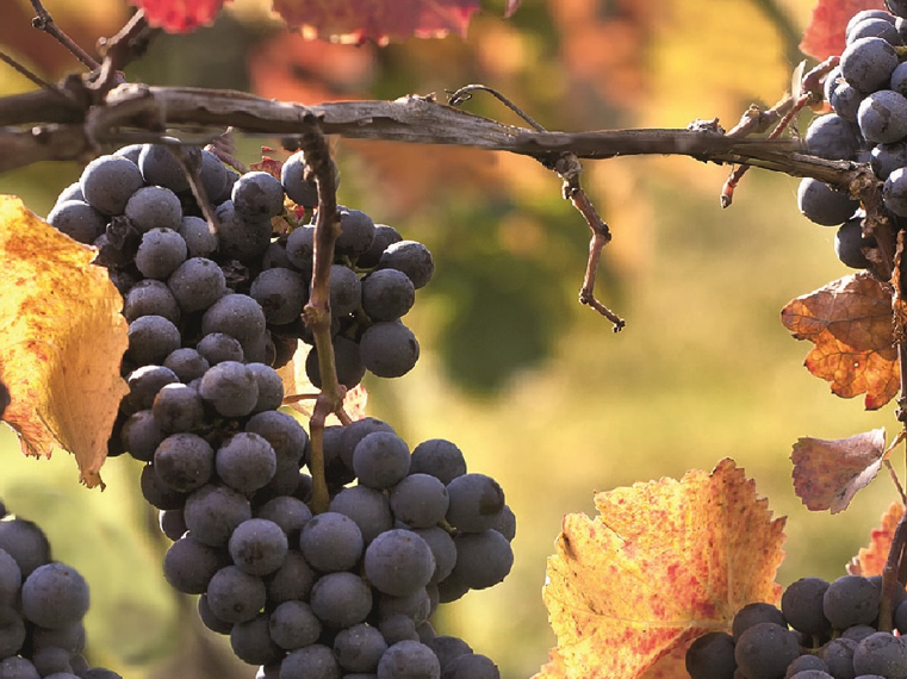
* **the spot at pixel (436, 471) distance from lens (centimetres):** 44.1
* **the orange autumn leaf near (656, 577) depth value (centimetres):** 49.3
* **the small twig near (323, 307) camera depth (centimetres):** 43.1
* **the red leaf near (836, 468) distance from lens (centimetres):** 50.2
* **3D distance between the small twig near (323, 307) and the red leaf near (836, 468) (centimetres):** 15.1
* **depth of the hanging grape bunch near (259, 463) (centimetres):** 41.6
